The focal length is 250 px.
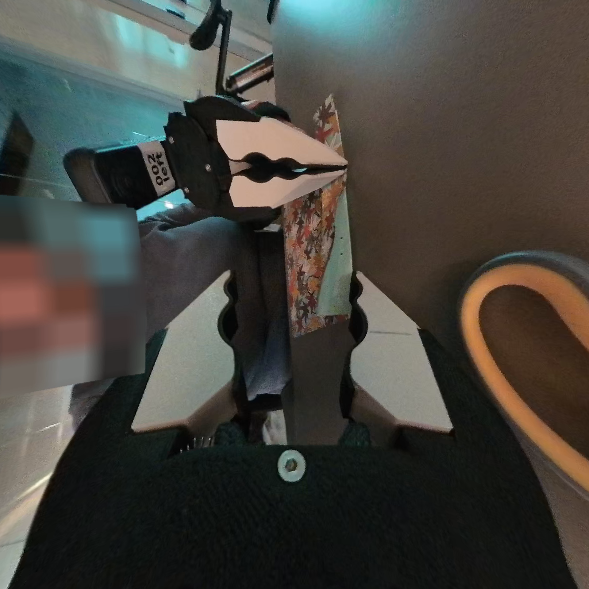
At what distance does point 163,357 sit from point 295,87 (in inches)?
11.98

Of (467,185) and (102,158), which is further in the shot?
(102,158)

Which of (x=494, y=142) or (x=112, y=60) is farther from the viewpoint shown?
(x=112, y=60)

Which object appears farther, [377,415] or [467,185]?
[467,185]

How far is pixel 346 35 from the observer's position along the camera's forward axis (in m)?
0.178

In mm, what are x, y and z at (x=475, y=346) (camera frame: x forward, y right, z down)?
(81, 60, 17)

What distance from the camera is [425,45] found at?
11.6cm

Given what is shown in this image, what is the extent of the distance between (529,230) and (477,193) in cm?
2.3

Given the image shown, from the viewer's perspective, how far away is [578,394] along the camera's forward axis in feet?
0.219

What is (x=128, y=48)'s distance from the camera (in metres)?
2.059

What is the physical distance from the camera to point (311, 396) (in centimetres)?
20.2

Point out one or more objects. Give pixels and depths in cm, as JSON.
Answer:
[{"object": "paper", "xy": [306, 255], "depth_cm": 21.8}]

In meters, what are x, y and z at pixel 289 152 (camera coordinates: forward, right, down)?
(0.167, -0.003, -0.096)

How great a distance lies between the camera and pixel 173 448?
5.7 cm

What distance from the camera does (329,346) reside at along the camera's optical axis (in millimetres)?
181

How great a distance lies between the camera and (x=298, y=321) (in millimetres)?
229

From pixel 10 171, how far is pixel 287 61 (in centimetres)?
310.4
